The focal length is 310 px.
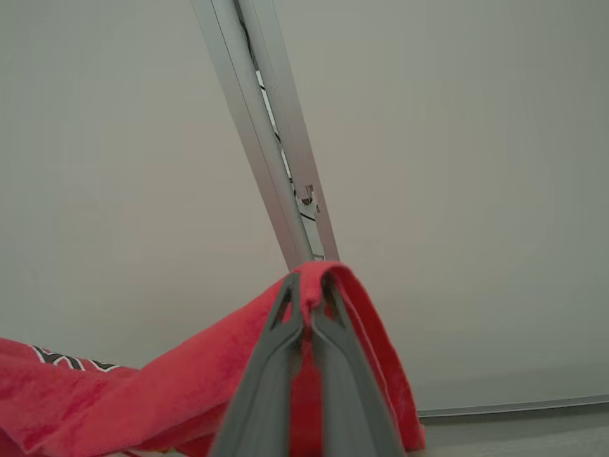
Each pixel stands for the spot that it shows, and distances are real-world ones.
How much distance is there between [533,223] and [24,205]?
1.952ft

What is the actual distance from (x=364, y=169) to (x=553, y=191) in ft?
0.605

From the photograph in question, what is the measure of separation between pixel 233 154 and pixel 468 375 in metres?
0.426

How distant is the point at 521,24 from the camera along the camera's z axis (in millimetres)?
248

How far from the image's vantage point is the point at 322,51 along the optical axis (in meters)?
0.281

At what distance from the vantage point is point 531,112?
0.905ft

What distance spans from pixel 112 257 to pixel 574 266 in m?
0.547

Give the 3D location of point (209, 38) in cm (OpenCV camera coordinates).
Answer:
(-8.8, -17.6, 28.6)

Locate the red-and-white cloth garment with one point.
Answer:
(170, 381)

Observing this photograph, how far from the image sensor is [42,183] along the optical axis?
36.8 centimetres

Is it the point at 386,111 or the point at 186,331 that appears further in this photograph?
the point at 186,331

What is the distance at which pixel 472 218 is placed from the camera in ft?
1.077

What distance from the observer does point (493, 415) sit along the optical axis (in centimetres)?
45.1

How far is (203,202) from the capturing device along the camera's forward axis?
35.9 cm

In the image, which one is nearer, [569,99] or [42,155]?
[569,99]

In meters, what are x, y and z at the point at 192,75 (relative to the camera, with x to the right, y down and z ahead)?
(-0.108, -0.147, 0.298)

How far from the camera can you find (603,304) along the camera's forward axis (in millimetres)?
346
